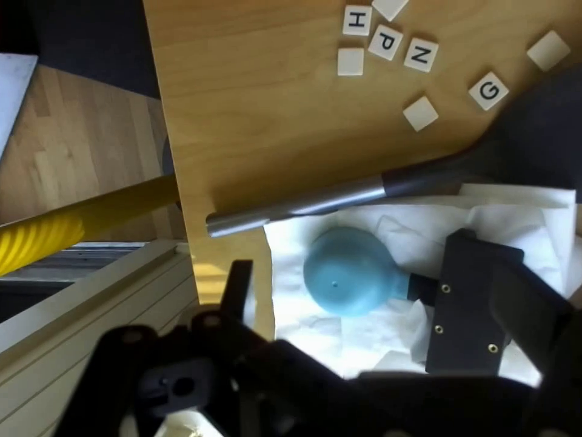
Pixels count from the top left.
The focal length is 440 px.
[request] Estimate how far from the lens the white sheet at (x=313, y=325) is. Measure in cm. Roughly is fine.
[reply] 37 centimetres
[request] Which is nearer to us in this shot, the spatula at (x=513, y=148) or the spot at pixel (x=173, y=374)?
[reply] the spot at pixel (x=173, y=374)
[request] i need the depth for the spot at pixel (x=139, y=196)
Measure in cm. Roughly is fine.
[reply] 84 centimetres
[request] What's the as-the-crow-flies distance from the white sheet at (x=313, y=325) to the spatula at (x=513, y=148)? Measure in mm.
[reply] 203 millimetres
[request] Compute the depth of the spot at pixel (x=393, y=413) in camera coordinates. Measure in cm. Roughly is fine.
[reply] 8 centimetres
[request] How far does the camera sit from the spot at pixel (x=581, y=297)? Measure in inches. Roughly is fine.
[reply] 13 inches
